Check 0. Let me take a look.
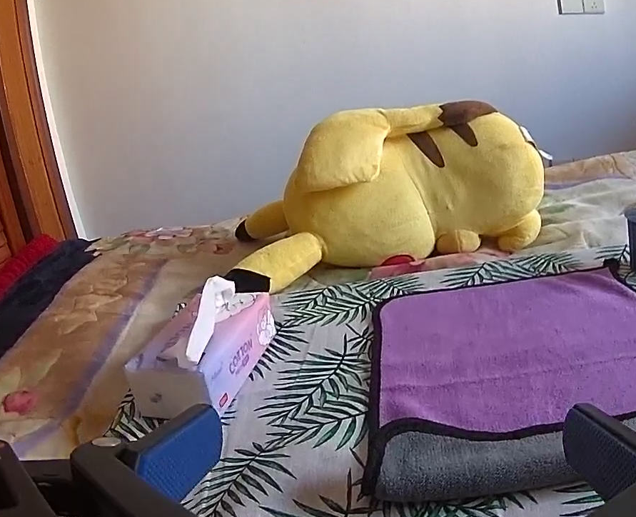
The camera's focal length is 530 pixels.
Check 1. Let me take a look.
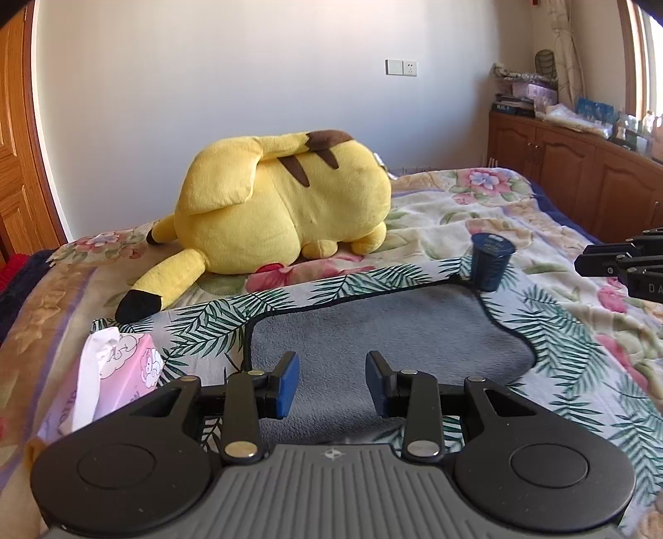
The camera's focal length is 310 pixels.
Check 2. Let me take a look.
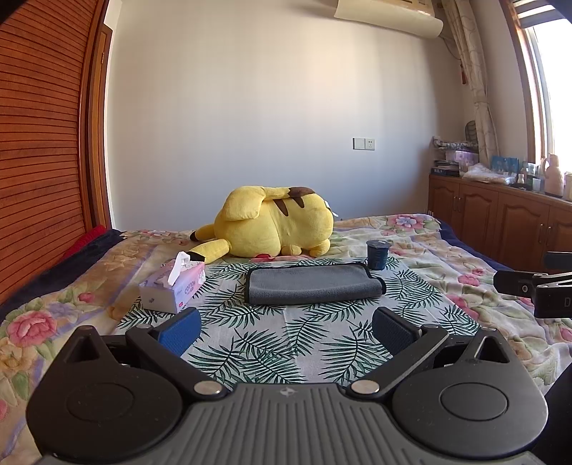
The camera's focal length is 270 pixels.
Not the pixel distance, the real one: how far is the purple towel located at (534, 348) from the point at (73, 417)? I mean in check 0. 45.4 centimetres
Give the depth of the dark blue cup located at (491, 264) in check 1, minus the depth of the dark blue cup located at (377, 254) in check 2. -27.8 centimetres
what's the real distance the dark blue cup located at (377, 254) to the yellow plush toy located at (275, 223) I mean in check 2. 32.0 centimetres
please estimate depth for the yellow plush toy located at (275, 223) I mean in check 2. 80.5 centimetres
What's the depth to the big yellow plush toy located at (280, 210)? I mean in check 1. 46.5 centimetres
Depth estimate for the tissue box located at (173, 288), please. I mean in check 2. 45.0 centimetres
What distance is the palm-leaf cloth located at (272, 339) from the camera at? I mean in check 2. 39.8 centimetres
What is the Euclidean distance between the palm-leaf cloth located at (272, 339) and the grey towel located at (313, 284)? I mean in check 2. 18.8 centimetres
